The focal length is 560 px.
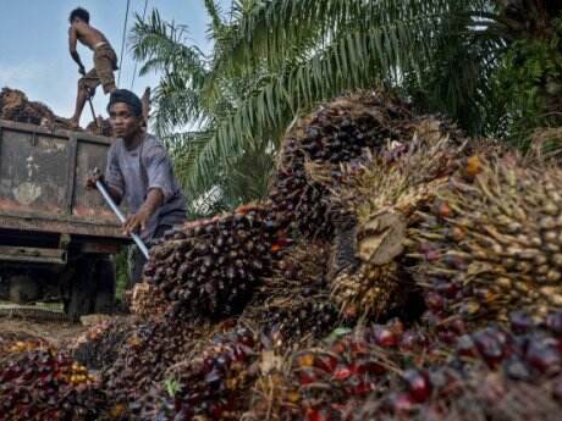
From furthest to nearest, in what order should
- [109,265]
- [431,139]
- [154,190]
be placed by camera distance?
[109,265] > [154,190] > [431,139]

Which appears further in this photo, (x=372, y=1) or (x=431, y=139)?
(x=372, y=1)

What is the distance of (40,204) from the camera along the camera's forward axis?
19.6 feet

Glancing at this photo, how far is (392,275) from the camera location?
4.43ft

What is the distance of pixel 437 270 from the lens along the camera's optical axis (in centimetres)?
112

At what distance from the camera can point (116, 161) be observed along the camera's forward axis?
4318 millimetres

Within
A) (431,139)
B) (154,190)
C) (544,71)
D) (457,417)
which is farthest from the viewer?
(544,71)

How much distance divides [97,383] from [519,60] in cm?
564

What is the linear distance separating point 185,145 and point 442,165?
437 inches

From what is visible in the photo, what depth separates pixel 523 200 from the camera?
107 cm

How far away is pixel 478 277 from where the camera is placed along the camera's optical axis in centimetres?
106

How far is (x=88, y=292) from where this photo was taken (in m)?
6.84

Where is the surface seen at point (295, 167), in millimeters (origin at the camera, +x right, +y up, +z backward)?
(48, 147, -1916)

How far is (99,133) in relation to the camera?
6.69 m

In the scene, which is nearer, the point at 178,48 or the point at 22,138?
the point at 22,138

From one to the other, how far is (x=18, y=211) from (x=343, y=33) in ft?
13.8

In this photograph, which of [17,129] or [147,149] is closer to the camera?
[147,149]

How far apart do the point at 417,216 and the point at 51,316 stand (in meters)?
6.19

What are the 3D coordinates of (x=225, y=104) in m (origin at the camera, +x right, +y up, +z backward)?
(-1.19, 2.27, -11.92)

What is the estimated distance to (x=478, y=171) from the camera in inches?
48.5

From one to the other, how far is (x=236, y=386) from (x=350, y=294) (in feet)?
1.16

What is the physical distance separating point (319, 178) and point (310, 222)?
18 cm

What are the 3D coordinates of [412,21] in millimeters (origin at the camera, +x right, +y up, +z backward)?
(1542, 2225, -6602)
